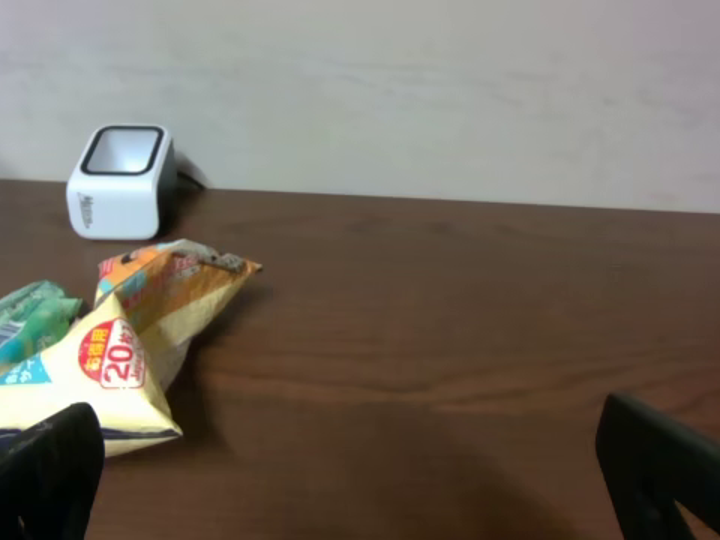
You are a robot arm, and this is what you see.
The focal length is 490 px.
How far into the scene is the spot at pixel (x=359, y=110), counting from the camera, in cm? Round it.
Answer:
56 cm
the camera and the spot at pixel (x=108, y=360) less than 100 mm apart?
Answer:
no
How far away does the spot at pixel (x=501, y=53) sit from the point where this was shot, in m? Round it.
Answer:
0.53 m
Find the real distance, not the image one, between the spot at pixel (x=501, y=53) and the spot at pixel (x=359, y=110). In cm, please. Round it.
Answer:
16 cm
